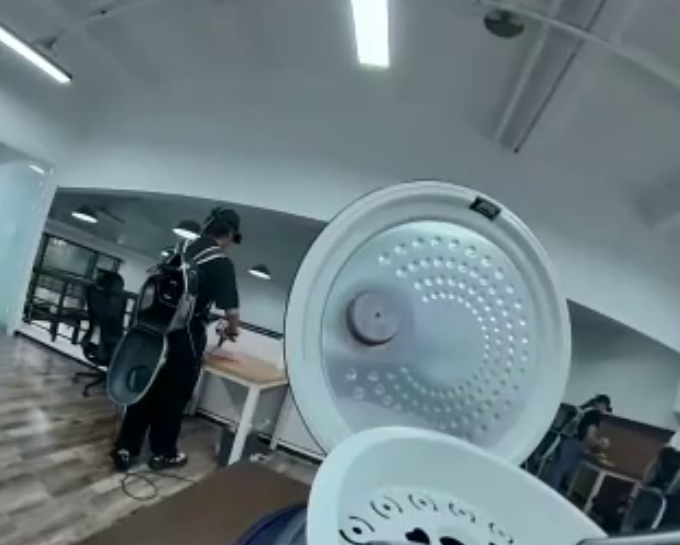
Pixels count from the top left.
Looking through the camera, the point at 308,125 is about 3.4m away.
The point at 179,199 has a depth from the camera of 3.5m.
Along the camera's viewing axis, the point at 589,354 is 4.1m out.
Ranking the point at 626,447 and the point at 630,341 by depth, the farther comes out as the point at 630,341.
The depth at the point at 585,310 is 2.6m.
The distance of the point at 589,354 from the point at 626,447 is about 1.6m.
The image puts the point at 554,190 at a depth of 2.9m.
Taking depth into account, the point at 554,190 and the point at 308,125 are 2.4m apart.
